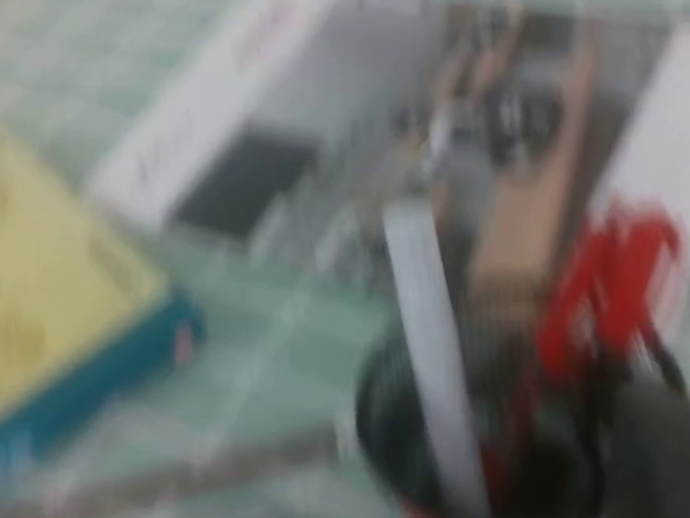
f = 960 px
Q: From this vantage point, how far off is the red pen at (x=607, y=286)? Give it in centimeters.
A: 28.2 centimeters.
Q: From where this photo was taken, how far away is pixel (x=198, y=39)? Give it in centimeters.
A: 56.8 centimeters.
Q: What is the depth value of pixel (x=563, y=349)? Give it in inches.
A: 11.6 inches.
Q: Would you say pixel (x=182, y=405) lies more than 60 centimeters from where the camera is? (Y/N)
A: N.
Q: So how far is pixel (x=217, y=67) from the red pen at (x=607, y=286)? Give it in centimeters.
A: 32.5 centimeters.
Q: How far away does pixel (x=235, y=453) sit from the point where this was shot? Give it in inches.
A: 15.3 inches.
